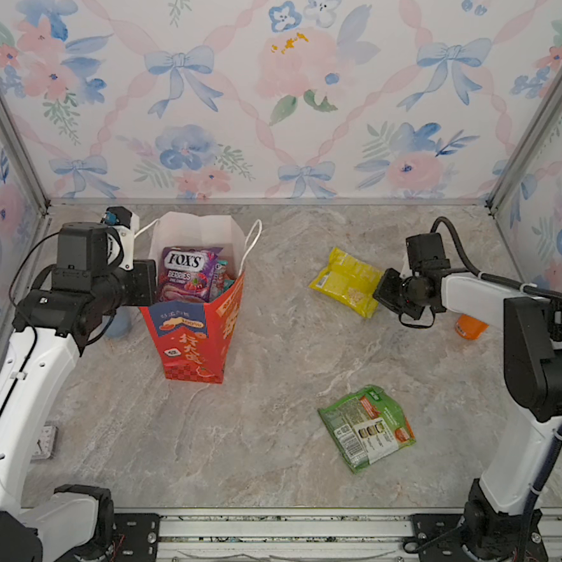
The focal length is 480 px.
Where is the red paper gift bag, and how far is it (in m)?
(191, 340), 0.810 m
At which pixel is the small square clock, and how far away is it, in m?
(44, 449), 0.818 m
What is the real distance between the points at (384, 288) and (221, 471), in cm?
45.6
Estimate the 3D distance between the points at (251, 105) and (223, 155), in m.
0.156
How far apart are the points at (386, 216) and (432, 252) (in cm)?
39.2
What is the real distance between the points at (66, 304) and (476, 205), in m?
1.091
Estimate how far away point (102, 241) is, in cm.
60.7
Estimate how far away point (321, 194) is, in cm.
126.5
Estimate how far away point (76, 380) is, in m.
0.926
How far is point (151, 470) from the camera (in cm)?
82.5
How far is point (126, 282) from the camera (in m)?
0.677
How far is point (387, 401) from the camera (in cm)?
89.9
